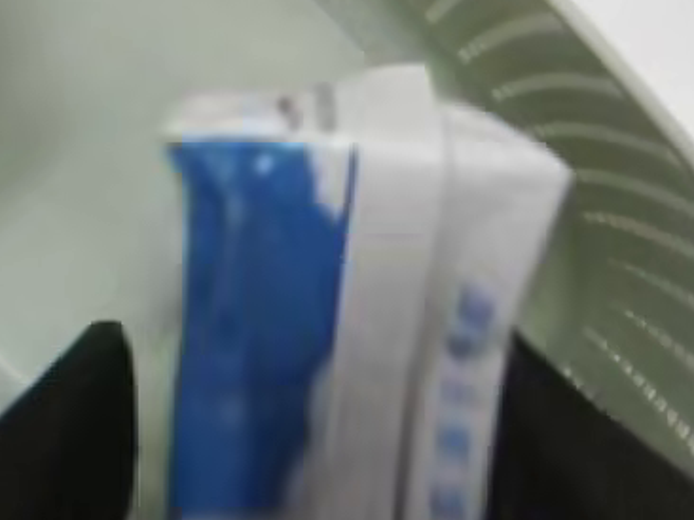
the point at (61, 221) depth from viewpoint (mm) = 220
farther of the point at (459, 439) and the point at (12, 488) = point at (459, 439)
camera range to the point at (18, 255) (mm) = 222
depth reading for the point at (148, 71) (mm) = 213
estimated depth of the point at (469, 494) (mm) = 106
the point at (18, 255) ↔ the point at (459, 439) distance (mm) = 151
